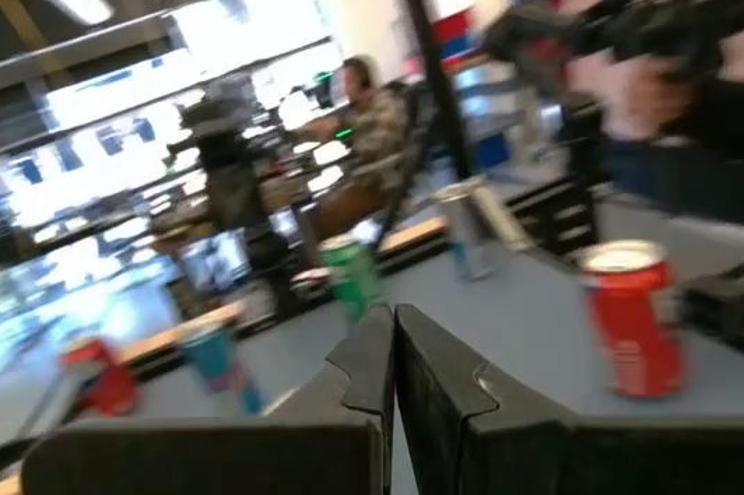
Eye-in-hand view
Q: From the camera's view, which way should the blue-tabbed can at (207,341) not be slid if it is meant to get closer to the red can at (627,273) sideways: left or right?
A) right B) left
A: B) left
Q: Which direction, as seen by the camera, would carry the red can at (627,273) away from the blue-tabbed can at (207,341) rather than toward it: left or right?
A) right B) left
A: A) right
